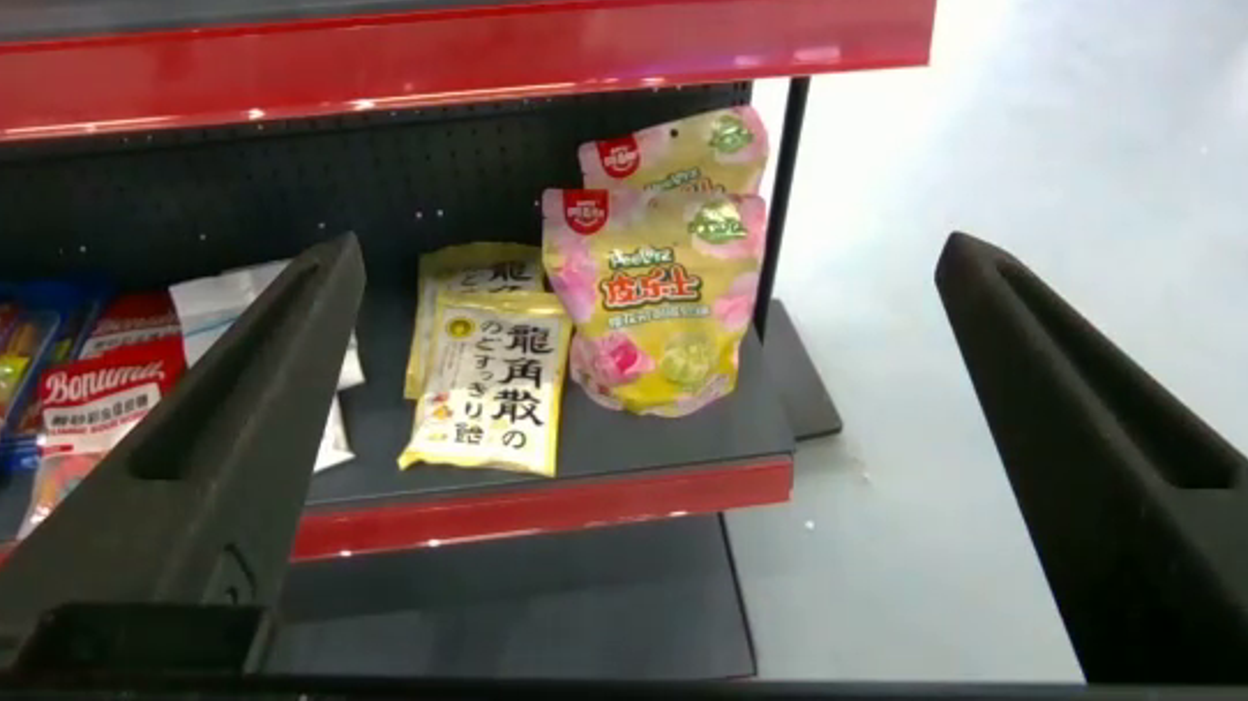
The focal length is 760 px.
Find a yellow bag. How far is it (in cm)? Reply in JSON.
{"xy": [485, 425], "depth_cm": 65.0}
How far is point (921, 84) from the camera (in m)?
1.951
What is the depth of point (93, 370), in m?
0.681
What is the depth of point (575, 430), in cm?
66.8
